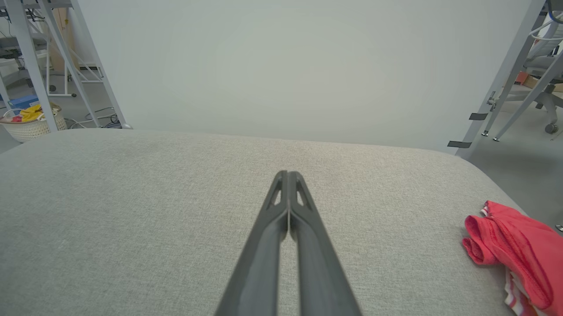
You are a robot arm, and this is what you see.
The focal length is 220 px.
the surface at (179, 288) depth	8.8 inches.
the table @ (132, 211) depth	11.9 inches.
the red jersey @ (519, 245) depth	9.0 inches.
